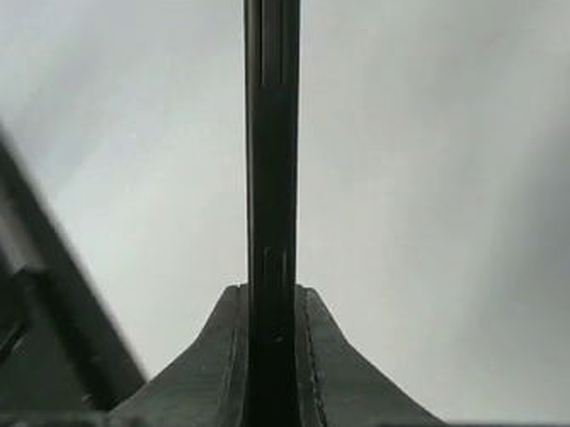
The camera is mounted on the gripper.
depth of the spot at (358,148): 0.33 m.
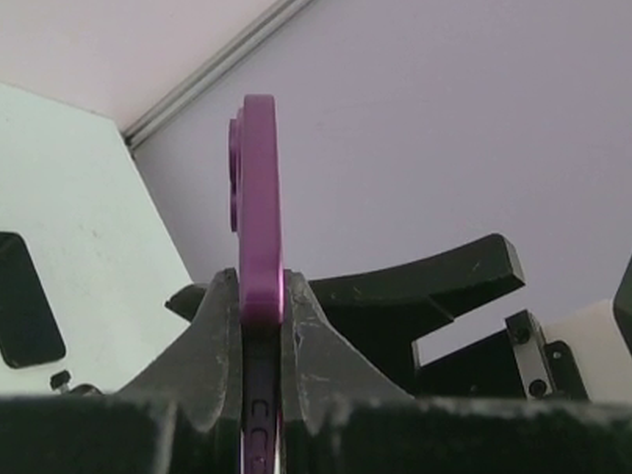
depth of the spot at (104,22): 0.78 m.
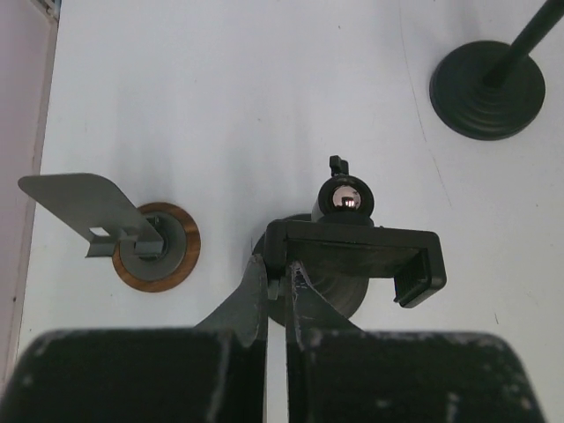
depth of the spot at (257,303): 0.09 m.
